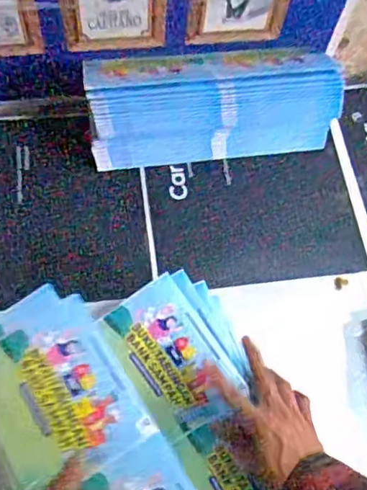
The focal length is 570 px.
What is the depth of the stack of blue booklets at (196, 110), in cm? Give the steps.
Opposite edges: (90, 116), (343, 91)
Real size ≈ 33.6 cm
Size in the image = √((343 - 90)² + (116 - 91)²) = 254 px
Depth = focal length × real size / size in the image = 570 × 33.6 / 254 = 75.4 cm
